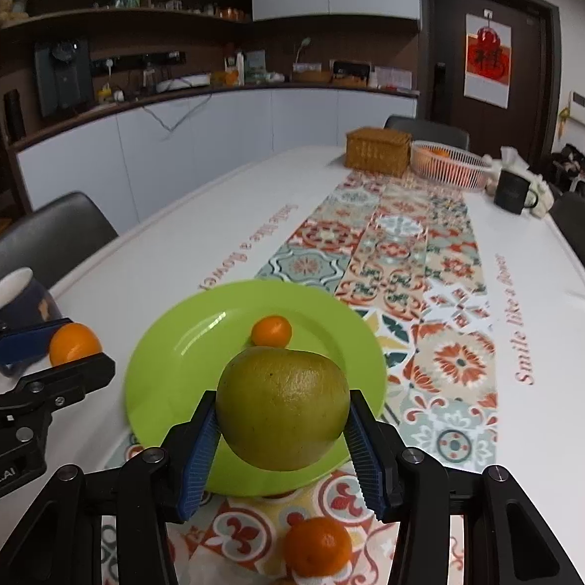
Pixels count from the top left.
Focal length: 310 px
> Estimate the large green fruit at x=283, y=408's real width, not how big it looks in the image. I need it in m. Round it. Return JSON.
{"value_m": 0.04}
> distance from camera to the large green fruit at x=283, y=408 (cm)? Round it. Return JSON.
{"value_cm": 9}
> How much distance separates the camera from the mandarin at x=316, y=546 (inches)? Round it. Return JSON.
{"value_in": 5}
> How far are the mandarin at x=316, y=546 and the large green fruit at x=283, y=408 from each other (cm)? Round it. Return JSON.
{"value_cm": 11}
